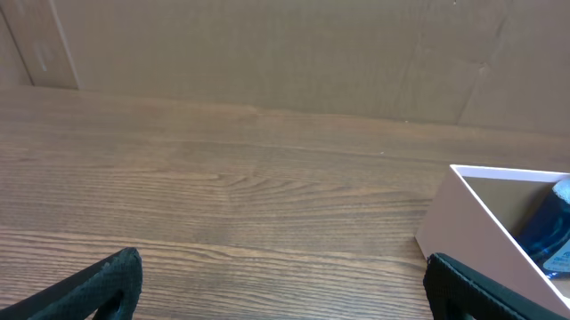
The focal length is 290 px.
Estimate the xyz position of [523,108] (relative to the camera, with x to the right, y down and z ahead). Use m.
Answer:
(0.499, -0.111, 0.602)

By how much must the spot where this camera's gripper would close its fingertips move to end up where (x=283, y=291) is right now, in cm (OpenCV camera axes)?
(-0.1, 8.6, 17.0)

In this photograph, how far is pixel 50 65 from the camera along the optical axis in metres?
0.568

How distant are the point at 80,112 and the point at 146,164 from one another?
0.228 m

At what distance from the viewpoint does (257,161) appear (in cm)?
44.0

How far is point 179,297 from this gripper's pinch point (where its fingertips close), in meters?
0.200

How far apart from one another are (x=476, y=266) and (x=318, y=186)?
0.681ft

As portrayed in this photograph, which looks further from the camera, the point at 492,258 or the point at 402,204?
the point at 402,204

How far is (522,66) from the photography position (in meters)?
0.554

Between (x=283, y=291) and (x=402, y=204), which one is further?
(x=402, y=204)

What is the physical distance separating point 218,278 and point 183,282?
0.102 feet

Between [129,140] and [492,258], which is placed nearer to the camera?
[492,258]

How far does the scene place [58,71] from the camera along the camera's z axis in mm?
575

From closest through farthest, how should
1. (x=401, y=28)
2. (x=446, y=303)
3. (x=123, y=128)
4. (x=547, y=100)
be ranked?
(x=446, y=303) < (x=123, y=128) < (x=401, y=28) < (x=547, y=100)

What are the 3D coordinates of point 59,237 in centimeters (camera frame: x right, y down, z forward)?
(-23.0, 7.8, 29.0)

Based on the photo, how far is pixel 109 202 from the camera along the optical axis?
13.33 inches

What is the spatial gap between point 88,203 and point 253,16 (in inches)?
15.52

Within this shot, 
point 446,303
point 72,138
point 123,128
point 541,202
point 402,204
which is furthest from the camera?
point 123,128

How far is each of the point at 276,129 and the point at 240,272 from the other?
0.306 m

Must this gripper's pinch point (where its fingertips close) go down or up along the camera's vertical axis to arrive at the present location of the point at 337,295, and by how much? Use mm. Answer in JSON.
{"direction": "down", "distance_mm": 91}

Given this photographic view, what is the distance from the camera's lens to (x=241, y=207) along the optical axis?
352 millimetres

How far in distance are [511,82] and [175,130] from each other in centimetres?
65.2

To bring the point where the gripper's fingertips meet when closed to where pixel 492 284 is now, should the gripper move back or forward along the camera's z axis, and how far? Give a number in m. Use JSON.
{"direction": "back", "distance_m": 0.024}

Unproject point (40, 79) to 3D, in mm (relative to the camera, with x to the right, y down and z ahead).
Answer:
(-503, -167, 586)

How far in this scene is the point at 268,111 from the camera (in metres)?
0.595

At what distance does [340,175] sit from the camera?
1.402ft

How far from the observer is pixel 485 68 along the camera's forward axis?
1.828ft
